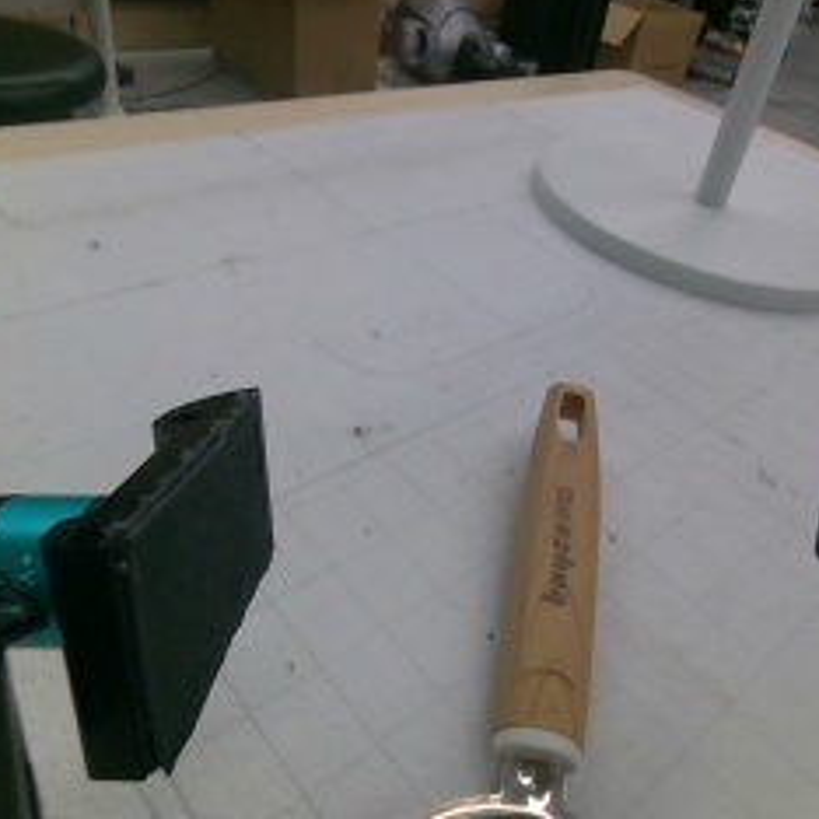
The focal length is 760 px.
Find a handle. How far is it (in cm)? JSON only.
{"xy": [551, 600], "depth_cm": 19.1}
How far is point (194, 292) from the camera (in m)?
0.306
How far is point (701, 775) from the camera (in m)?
0.183
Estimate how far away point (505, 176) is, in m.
0.456
